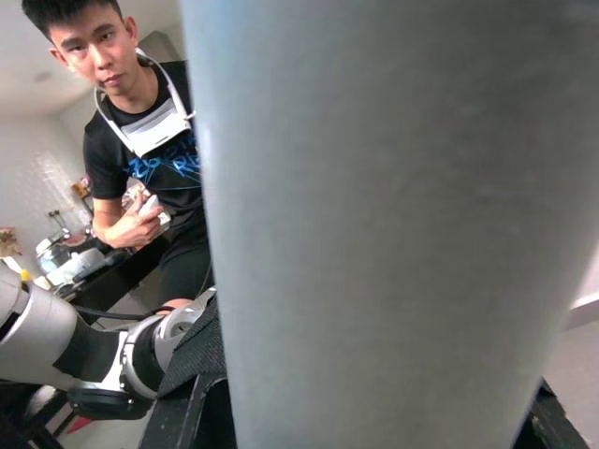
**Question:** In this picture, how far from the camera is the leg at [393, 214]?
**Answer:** 4.6 cm

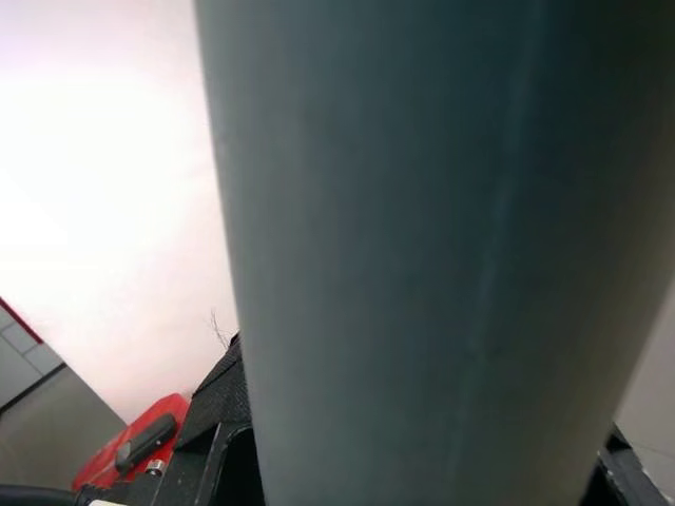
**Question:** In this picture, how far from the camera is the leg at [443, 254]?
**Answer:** 4.7 cm

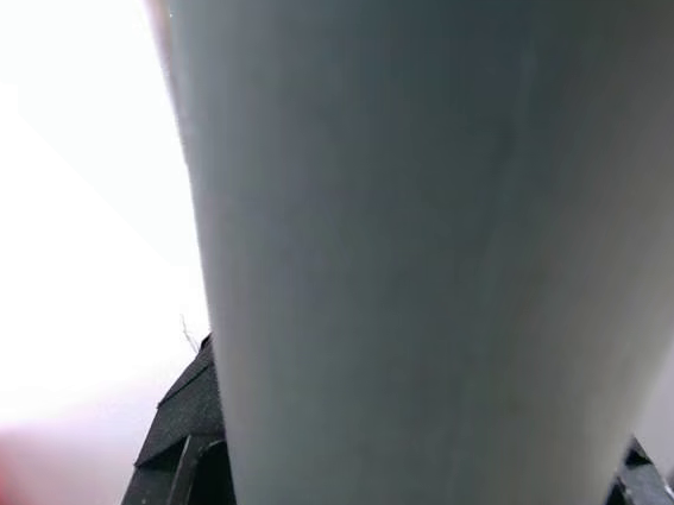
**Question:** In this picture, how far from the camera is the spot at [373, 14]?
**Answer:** 4.1 cm

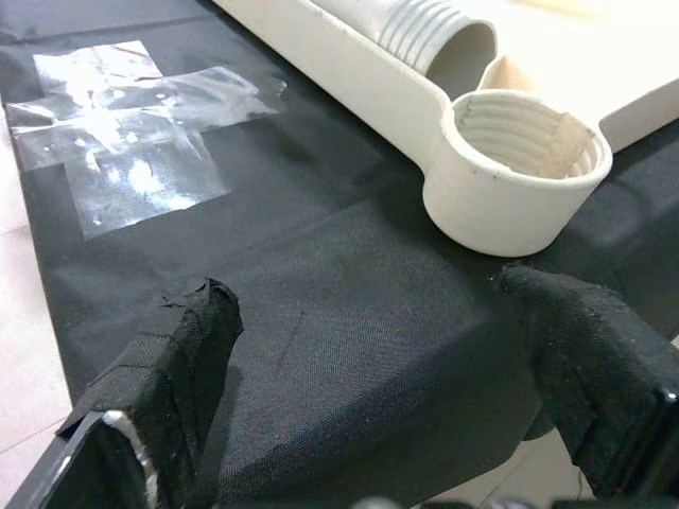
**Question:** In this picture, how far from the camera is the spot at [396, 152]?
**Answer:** 21.6 cm

